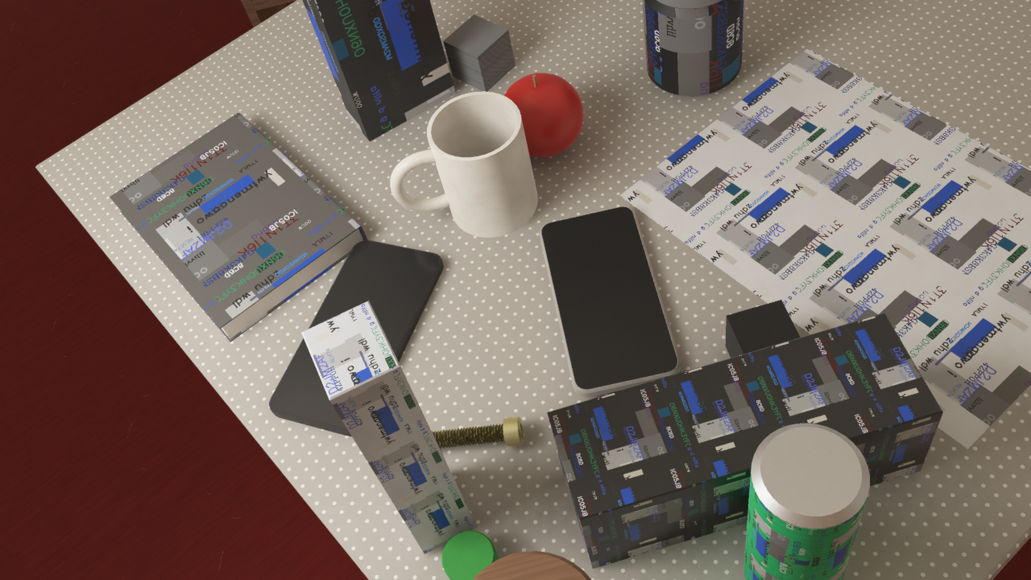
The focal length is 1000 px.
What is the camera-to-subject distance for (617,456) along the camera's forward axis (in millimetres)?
545

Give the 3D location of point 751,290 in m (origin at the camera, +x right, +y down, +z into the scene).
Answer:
(0.161, 0.000, 0.681)

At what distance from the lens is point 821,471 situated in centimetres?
45.8

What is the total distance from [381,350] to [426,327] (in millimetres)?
241

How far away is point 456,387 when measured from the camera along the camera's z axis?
0.673 metres

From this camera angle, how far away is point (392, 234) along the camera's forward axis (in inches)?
30.04

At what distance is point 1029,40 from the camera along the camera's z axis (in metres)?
0.777

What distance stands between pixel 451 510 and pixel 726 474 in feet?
0.528

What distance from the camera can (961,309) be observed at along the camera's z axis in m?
0.647

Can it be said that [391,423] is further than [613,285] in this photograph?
No

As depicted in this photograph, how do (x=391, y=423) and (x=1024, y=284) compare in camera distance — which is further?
(x=1024, y=284)

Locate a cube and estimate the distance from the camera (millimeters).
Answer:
(479, 52), 811 millimeters

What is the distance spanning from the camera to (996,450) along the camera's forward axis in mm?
589

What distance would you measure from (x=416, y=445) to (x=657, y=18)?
39.6 centimetres

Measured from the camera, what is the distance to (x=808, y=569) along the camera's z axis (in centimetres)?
48.8

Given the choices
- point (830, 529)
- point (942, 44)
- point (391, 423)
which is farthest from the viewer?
point (942, 44)

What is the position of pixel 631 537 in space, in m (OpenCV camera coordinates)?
(0.065, 0.139, 0.562)

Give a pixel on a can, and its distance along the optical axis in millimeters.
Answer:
(804, 504), 450 millimeters

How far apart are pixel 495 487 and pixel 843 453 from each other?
237 mm
